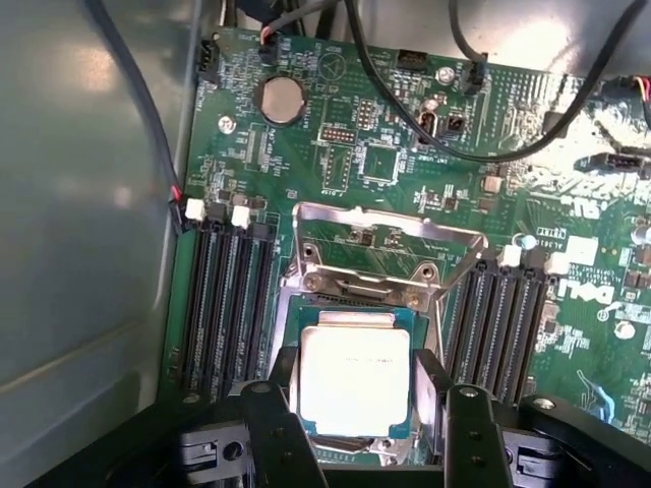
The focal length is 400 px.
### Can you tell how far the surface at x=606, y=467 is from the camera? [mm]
80

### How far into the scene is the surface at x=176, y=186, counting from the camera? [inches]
6.9

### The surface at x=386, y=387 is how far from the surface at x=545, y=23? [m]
0.180

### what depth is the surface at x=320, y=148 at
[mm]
184

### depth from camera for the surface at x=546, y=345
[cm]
18.4

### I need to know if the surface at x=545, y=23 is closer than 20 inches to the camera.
Yep

